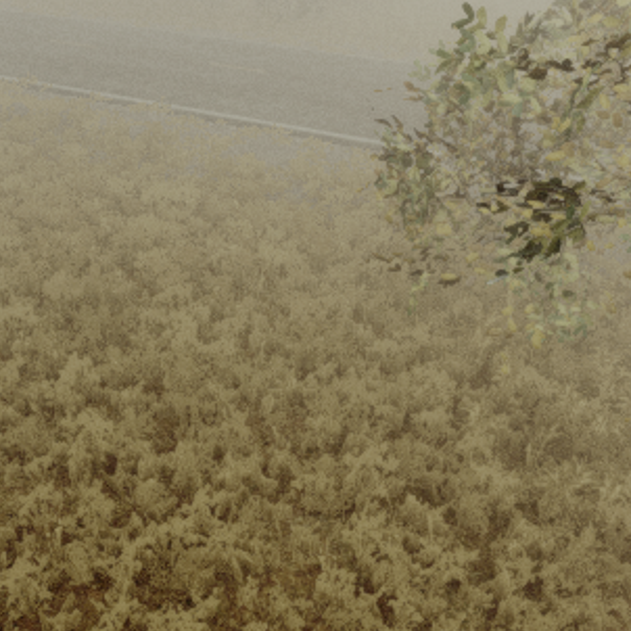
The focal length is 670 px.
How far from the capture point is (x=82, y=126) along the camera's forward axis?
1504cm

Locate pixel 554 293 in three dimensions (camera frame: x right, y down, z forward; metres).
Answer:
(2.52, -0.23, 7.62)

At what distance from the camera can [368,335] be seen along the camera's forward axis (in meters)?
9.92

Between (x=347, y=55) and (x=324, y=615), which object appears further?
(x=347, y=55)

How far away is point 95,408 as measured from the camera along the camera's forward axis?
26.0 feet

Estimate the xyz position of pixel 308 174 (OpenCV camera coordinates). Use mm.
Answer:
(-217, -2899, 13920)

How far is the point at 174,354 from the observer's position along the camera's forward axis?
29.0 ft

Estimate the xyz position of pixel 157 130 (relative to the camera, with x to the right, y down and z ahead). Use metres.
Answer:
(-3.58, -4.14, 14.71)

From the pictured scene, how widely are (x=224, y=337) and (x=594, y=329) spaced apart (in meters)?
5.37

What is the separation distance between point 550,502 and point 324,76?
15.2 m

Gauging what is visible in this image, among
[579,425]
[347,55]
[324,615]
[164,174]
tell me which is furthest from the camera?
[347,55]

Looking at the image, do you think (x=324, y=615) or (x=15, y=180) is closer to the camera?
(x=324, y=615)

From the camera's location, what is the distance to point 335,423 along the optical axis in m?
7.86

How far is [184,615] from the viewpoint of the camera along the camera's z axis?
18.6 feet

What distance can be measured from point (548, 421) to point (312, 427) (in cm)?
270

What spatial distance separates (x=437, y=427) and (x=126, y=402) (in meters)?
3.91

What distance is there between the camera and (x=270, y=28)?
25542 millimetres

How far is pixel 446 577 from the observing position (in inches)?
258

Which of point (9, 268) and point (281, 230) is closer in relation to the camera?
point (9, 268)

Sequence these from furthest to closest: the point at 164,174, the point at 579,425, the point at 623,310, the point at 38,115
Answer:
1. the point at 38,115
2. the point at 164,174
3. the point at 623,310
4. the point at 579,425

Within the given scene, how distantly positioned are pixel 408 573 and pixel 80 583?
3288 millimetres

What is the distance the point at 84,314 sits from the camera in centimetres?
901

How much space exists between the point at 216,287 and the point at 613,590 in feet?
20.9
